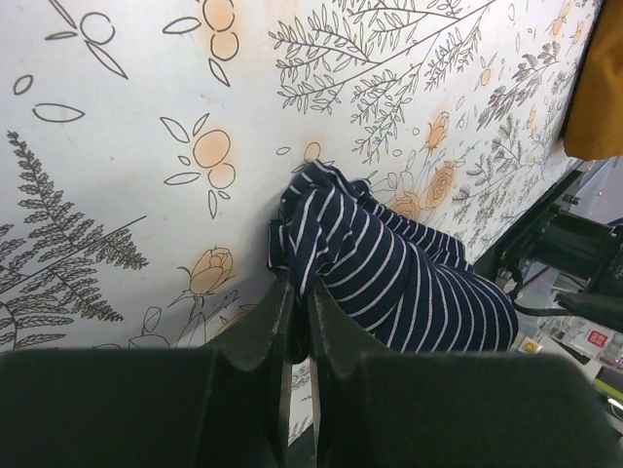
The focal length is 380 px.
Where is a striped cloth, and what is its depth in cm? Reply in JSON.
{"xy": [396, 273], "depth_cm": 14.5}
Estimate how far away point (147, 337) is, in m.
0.129
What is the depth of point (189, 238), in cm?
12.4
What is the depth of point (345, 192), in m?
0.153
